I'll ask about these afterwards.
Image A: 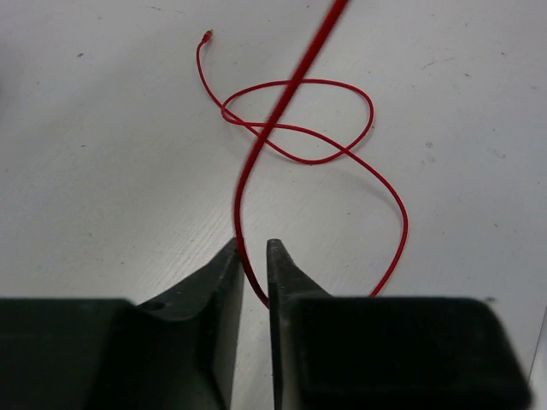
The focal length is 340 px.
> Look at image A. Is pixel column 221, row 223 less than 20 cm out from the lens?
no
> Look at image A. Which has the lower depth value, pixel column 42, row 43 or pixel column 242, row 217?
pixel column 242, row 217
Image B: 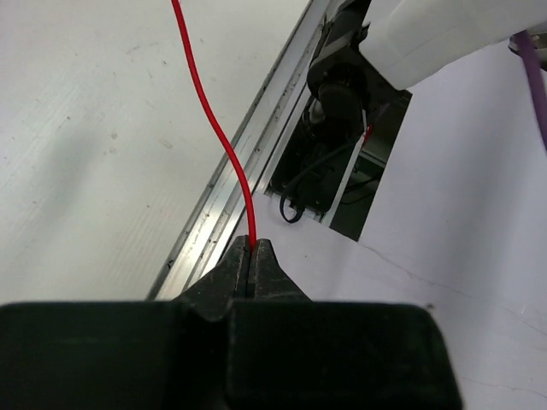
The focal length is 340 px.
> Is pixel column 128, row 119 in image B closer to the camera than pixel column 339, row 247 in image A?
no
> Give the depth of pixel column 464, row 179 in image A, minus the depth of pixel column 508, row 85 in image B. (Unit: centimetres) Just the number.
-19.6
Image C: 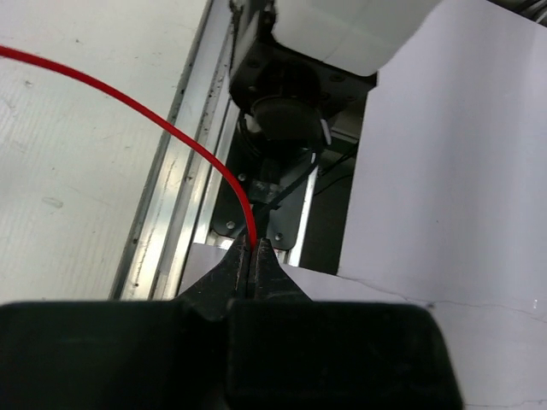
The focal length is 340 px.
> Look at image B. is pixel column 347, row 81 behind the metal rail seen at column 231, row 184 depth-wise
no
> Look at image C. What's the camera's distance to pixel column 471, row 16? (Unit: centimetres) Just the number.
37.8
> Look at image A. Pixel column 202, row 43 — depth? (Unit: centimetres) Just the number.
36.8
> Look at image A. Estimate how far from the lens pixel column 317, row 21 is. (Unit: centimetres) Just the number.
37.7
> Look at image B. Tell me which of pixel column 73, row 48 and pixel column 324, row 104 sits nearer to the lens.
pixel column 324, row 104
